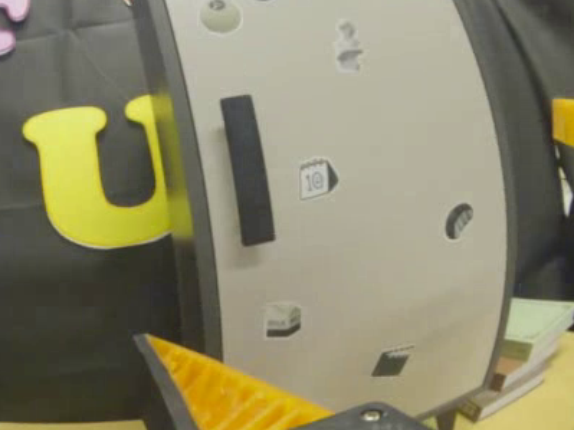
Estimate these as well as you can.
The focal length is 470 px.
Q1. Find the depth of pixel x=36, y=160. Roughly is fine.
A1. 0.70 metres

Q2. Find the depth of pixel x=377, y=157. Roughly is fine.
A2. 0.47 metres

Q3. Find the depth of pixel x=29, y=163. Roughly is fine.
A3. 0.69 metres

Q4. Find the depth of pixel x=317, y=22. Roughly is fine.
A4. 0.45 metres

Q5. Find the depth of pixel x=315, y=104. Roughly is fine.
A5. 0.45 metres

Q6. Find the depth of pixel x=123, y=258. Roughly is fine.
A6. 0.75 metres

